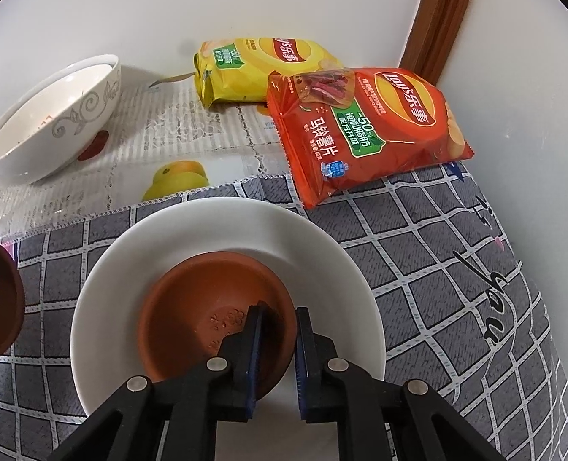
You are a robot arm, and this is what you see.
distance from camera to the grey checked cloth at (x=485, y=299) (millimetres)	145
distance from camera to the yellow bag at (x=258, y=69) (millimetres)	219
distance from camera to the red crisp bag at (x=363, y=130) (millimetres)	168
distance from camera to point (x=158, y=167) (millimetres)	186
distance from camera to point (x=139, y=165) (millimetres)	188
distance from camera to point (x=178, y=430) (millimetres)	44
